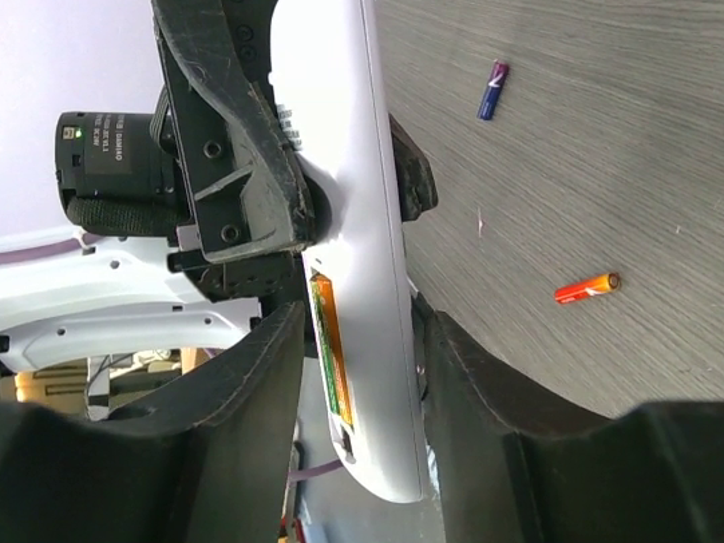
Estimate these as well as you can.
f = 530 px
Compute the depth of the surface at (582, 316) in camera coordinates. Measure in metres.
I'd estimate 0.317 metres.
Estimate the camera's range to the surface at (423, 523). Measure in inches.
Roughly 19.2 inches from the viewpoint.
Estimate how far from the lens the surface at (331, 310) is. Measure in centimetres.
About 13.7 centimetres.
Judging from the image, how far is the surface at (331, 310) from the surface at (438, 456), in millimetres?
Somewhere around 46 millimetres.
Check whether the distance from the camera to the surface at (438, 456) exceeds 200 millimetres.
No.
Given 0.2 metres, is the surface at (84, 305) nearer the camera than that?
No.
